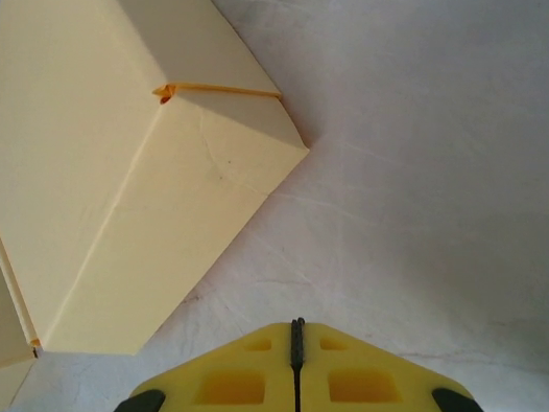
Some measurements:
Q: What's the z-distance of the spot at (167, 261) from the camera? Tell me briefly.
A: 14.2 centimeters from the camera.
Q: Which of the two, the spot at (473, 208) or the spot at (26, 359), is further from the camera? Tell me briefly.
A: The spot at (26, 359) is the farther one.
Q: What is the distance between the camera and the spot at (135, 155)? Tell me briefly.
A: It's about 10.1 centimeters away.
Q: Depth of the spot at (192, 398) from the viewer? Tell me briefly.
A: Depth: 6.3 centimeters.
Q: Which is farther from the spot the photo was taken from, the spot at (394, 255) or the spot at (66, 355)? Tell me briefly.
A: The spot at (66, 355).
